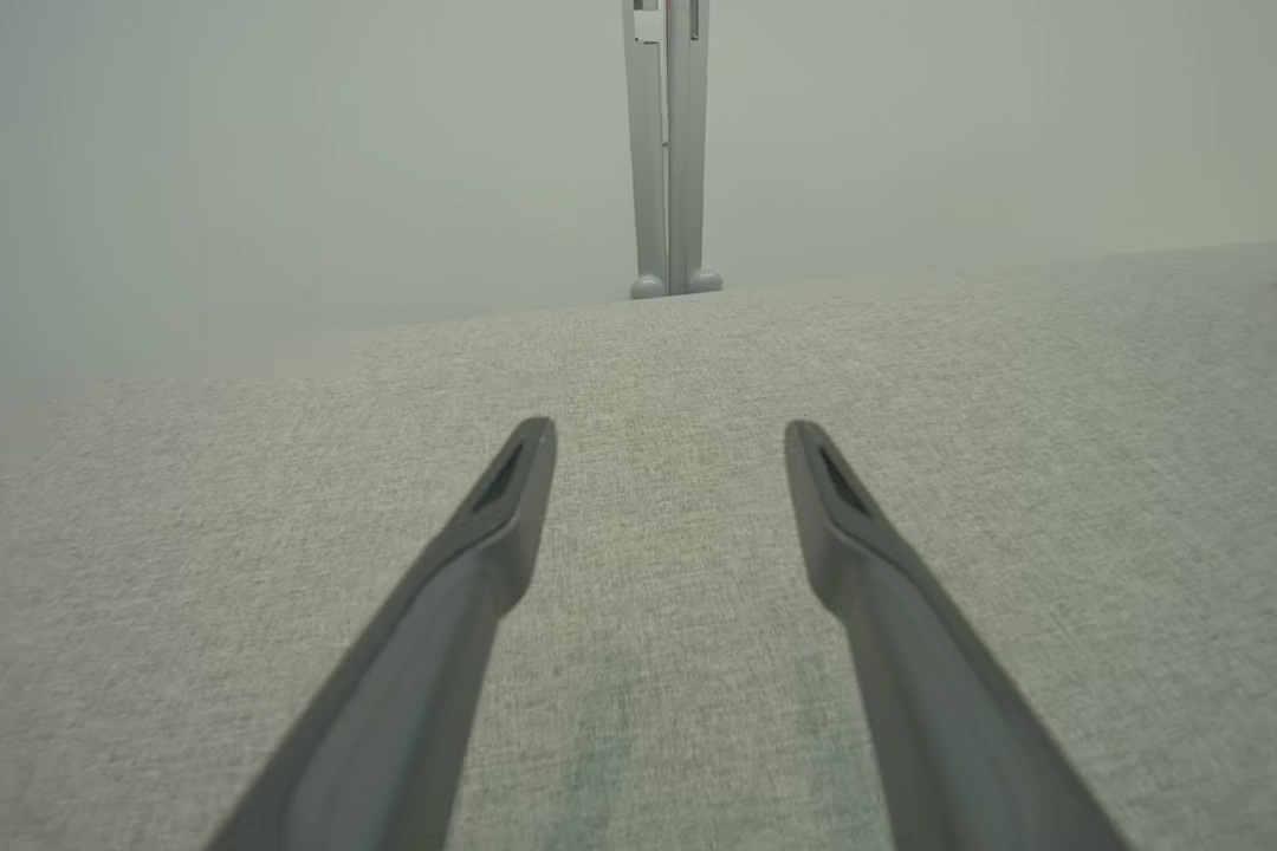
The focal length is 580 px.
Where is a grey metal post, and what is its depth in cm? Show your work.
Pixel: (668, 155)
Endpoints: (630, 150), (703, 147)
Apparent size = sqrt((703 - 630)^2 + (150 - 147)^2) = 73 px
True size: about 7.4 cm
Distance from the camera = focal length * true size / apparent size = 580 * 7.4 / 73 = 58.8 cm
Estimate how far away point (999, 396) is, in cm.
22.3
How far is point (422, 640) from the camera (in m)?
0.065
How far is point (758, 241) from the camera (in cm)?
64.8
